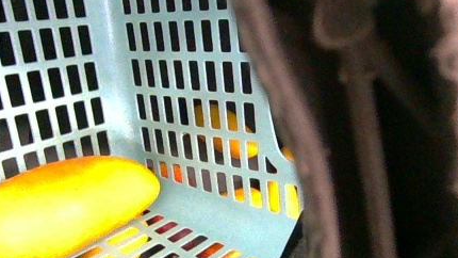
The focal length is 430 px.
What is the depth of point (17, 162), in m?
0.279
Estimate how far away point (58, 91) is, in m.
0.305
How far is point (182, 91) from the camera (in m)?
0.306
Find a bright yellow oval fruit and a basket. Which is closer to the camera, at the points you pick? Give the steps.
Bright yellow oval fruit: at (55, 208), depth ≈ 26.5 cm
Basket: at (93, 41), depth ≈ 31.7 cm
Comparison: 26.5 < 31.7
Answer: bright yellow oval fruit
